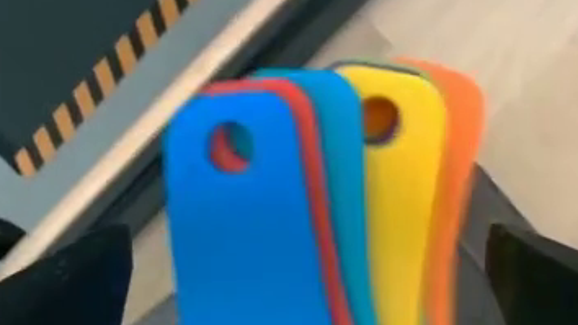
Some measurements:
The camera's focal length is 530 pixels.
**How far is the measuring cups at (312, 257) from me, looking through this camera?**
About 11.0 cm from the camera.

